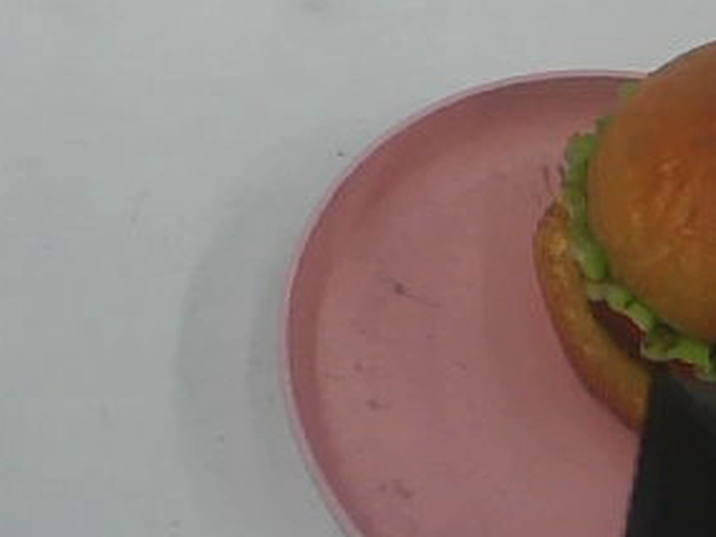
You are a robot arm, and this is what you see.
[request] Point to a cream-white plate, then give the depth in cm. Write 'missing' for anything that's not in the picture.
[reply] missing
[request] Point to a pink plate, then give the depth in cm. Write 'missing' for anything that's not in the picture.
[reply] <442, 376>, 39.7 cm
